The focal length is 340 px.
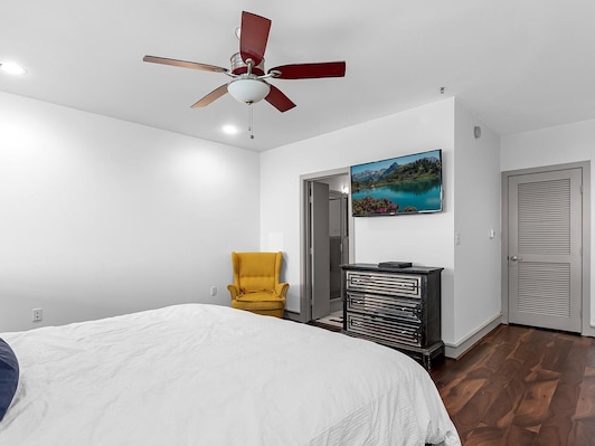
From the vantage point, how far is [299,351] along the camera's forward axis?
5.10 feet

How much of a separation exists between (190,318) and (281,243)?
2929 mm

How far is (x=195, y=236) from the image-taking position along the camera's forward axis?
454 cm

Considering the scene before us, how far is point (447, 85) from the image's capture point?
10.4ft

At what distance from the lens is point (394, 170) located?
375 cm

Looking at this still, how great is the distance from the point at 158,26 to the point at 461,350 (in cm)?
381

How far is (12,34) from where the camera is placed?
2.33 metres

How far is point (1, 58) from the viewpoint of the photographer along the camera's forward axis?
2623mm

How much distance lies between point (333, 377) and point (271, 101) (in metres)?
1.92

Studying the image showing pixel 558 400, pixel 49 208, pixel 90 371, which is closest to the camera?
pixel 90 371

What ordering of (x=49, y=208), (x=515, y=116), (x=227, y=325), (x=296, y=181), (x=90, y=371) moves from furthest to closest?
(x=296, y=181)
(x=515, y=116)
(x=49, y=208)
(x=227, y=325)
(x=90, y=371)

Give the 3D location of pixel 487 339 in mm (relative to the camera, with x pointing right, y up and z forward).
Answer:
(2184, -1348, 3953)

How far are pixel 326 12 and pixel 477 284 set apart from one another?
3.26 metres

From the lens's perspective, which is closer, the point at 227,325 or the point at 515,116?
the point at 227,325

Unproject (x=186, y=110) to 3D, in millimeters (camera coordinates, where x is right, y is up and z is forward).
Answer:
(-1188, 1196, 3683)

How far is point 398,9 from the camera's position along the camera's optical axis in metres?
2.13

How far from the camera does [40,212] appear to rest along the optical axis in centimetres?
334

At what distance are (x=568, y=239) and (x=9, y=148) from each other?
6150 mm

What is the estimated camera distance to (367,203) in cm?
399

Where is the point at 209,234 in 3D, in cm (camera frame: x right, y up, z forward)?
(-121, -16, 470)

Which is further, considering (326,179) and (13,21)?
(326,179)

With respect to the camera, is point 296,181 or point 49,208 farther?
point 296,181

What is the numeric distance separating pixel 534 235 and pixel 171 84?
463 cm
